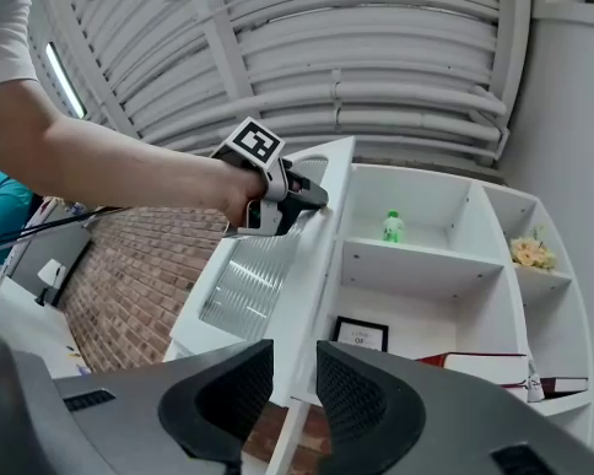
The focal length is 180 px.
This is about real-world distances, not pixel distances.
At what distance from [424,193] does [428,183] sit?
0.040 meters

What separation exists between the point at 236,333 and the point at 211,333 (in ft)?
0.181

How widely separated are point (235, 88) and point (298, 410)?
5.743 feet

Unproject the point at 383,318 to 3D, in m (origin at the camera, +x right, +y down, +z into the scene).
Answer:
(0.254, 0.235, 0.483)

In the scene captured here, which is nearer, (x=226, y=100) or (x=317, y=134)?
(x=317, y=134)

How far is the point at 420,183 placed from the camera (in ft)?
1.766

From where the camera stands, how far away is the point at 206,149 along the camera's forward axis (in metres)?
1.480

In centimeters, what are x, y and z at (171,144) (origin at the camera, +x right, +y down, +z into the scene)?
(-124.0, -94.0, 154.2)

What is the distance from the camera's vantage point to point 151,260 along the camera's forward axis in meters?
0.954

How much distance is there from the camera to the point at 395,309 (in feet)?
1.606

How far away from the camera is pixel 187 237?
3.302ft

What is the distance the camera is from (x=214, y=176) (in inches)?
8.20

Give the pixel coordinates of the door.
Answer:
(258, 278)

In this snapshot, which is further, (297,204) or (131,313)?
(131,313)

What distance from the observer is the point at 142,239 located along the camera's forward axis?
1113 millimetres

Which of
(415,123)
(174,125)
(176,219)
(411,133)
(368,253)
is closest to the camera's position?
(368,253)

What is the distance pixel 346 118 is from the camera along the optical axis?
0.989m

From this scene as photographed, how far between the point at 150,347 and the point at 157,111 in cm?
248.0
